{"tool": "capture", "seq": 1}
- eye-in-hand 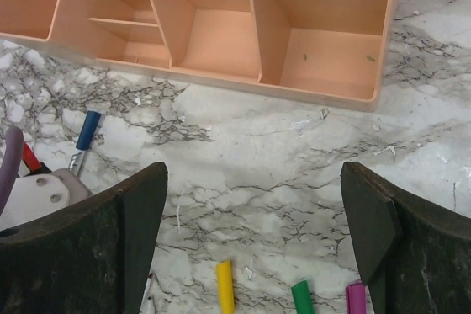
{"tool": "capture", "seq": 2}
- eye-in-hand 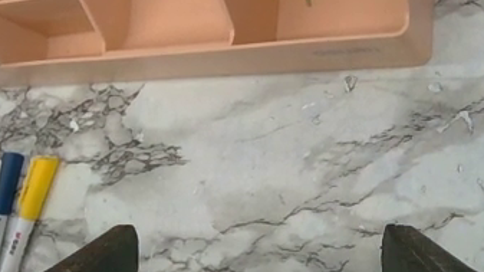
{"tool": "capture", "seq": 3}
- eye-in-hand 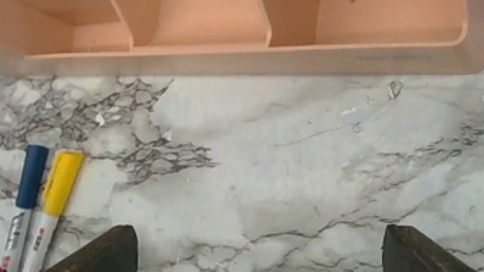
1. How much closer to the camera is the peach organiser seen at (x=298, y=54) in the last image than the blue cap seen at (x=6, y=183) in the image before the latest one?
124 mm.
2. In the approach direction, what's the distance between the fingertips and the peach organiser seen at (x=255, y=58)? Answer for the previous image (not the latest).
134 mm.
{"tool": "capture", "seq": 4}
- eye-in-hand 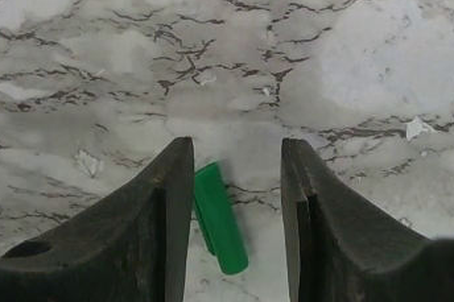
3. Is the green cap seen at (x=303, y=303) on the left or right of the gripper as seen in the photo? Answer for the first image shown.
Right.
